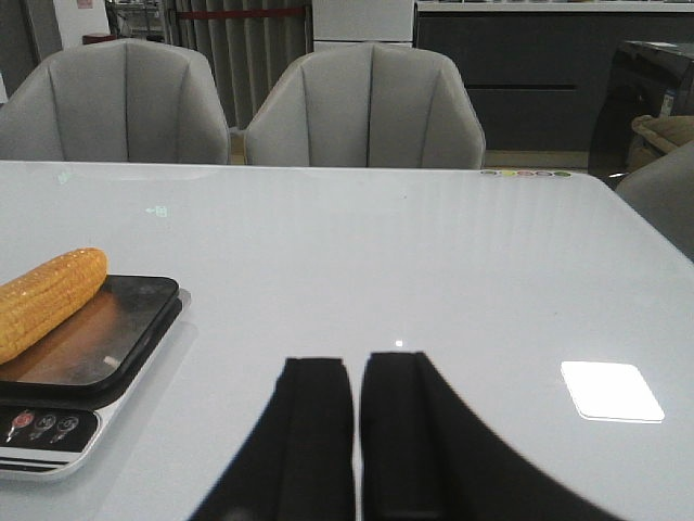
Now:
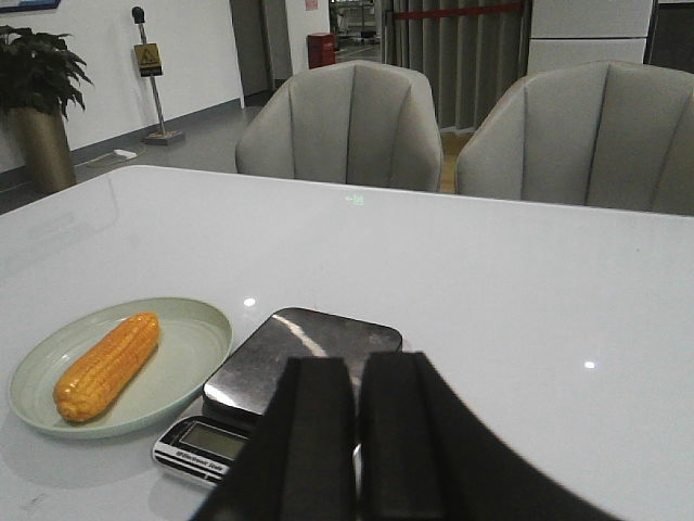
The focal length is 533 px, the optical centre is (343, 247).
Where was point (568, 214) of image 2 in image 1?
[347, 173]
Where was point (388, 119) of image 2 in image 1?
[169, 98]
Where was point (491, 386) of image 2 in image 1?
[276, 319]
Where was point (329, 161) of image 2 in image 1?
[106, 146]
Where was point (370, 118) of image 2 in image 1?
[149, 98]
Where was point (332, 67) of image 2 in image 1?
[99, 46]
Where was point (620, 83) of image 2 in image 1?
[384, 61]
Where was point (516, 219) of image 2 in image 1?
[301, 180]
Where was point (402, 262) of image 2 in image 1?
[186, 225]
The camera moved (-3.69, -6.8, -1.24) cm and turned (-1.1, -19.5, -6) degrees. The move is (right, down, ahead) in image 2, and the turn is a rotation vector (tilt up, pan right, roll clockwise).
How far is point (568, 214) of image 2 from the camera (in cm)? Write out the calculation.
Match in image 1: (347, 173)
Lens distortion: small
With the camera's turn undone = (347, 173) rotated by (1.1, 19.5, 6) degrees = (545, 168)
Shift in y = 168 − 214 = -46 px
Pixels from centre = 168 − 247 = -79 px
Depth = (focal length × move down − pixels from centre × move ahead) / shift = (533 × (-6.8) − (-79) × (-1.24)) / (-46) = (-3624.4 − 97.96) / (-46) = -3722.36 / (-46) = 80.9 cm
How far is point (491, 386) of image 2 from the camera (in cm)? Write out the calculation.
Match in image 1: (276, 319)
Lens distortion: small
With the camera's turn undone = (276, 319) rotated by (1.1, 19.5, 6) degrees = (452, 312)
Shift in y = 312 − 386 = -74 px
Pixels from centre = 312 − 247 = 65 px
Depth = (focal length × move down − pixels from centre × move ahead) / shift = (533 × (-6.8) − 65 × (-1.24)) / (-74) = (-3624.4 − (-80.6)) / (-74) = -3543.8 / (-74) = 47.9 cm
